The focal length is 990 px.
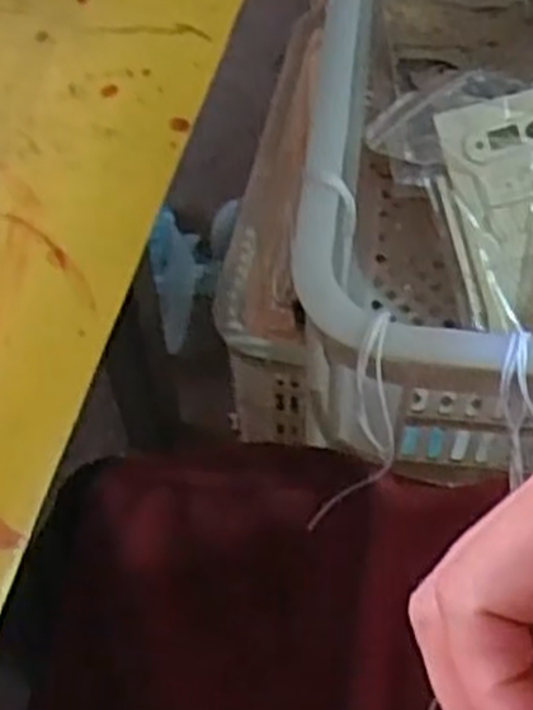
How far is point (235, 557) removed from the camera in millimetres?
457

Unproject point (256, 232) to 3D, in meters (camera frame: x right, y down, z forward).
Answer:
(-0.008, -0.109, 0.886)

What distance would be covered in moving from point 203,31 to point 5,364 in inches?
6.76

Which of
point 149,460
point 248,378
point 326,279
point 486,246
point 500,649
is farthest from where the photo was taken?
point 248,378

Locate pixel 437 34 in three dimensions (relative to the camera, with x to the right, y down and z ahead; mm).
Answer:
(155, -290, 905)

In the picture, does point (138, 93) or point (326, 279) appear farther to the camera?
point (326, 279)

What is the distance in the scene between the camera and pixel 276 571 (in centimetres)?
44.6

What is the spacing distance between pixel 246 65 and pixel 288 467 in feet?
3.418

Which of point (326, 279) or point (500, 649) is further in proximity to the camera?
point (326, 279)

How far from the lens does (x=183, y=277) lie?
4.079 feet

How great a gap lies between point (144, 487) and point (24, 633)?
0.298 ft

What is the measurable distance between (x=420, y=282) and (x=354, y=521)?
0.431m

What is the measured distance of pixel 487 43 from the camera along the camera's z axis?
0.904 metres

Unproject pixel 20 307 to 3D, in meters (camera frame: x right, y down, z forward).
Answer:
(-0.079, -0.015, 0.321)

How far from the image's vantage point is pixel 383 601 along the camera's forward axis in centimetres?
40.5

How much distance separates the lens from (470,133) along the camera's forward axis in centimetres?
77.1

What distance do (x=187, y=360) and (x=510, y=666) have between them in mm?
980

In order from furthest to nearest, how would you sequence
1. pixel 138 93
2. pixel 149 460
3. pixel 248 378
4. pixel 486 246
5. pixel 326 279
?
pixel 248 378
pixel 486 246
pixel 149 460
pixel 326 279
pixel 138 93

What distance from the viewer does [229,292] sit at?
0.846 metres

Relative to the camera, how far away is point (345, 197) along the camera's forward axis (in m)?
0.459

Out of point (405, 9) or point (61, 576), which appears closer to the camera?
point (61, 576)

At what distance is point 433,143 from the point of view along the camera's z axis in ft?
2.532
